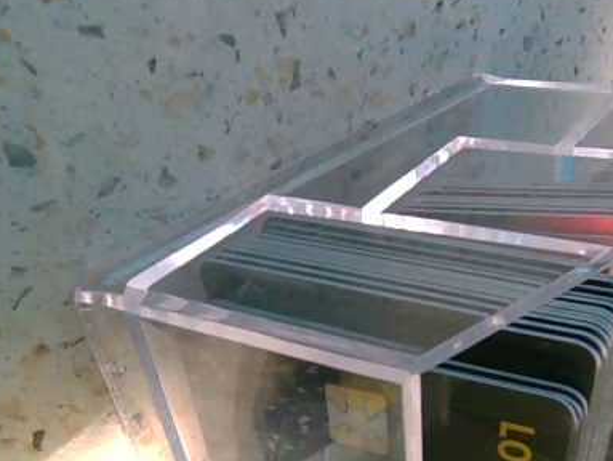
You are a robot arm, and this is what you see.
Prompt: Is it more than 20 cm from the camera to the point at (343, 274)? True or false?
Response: False

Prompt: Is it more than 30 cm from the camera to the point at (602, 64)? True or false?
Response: False

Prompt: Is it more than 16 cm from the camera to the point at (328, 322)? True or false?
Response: False

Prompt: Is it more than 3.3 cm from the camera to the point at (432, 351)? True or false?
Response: True

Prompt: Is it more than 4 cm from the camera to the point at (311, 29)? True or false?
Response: True

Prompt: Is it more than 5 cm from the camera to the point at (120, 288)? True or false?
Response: True

